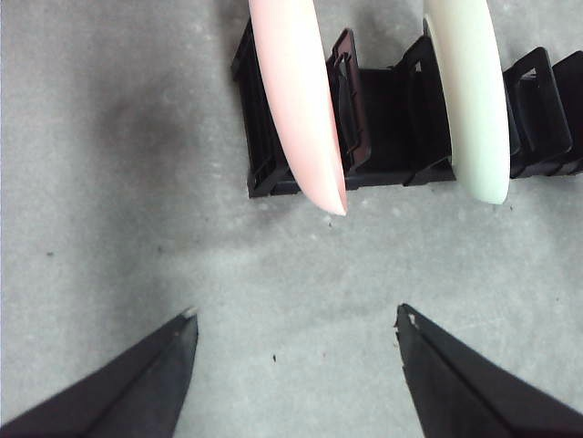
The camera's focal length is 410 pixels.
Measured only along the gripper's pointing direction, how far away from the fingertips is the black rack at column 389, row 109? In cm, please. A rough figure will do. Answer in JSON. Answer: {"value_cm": 32}
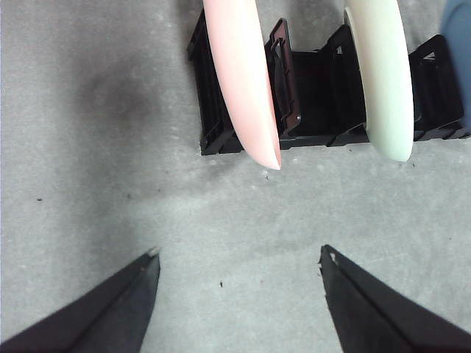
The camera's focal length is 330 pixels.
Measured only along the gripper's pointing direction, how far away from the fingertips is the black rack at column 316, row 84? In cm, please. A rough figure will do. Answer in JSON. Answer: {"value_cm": 32}
